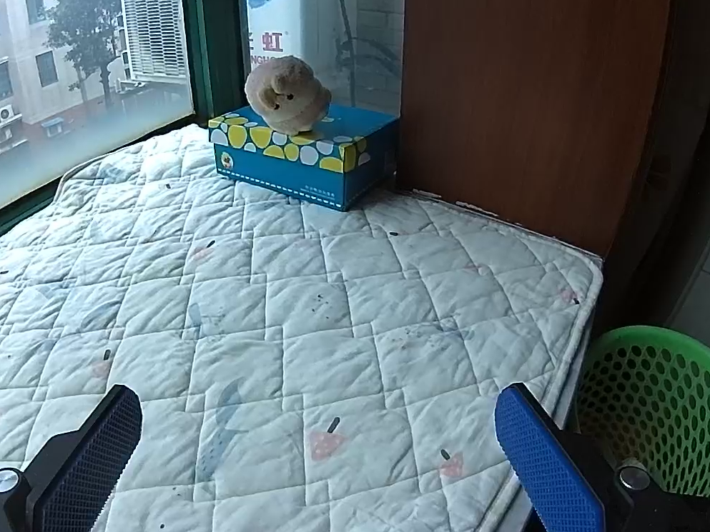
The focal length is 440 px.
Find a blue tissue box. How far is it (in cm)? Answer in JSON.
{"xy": [329, 164], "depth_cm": 50.2}
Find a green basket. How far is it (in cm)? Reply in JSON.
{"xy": [663, 403], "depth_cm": 42.1}
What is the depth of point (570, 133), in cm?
40.8
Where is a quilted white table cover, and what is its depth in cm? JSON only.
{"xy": [317, 483], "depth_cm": 27.4}
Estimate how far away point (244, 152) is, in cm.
57.6
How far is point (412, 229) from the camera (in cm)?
50.6
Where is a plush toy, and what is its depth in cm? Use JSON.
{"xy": [286, 93], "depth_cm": 45.8}
